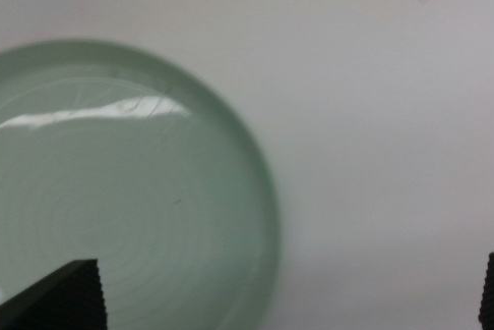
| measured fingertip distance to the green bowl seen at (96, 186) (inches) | 5 |
